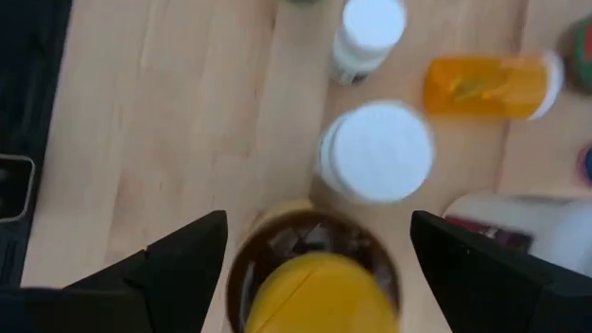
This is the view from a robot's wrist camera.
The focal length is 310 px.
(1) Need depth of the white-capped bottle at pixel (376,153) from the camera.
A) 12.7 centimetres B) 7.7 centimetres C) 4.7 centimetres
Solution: A
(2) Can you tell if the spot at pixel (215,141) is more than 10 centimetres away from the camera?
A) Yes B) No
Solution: A
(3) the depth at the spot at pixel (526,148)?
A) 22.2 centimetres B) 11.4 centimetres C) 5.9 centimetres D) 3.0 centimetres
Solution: A
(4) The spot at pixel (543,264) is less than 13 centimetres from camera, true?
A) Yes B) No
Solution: A
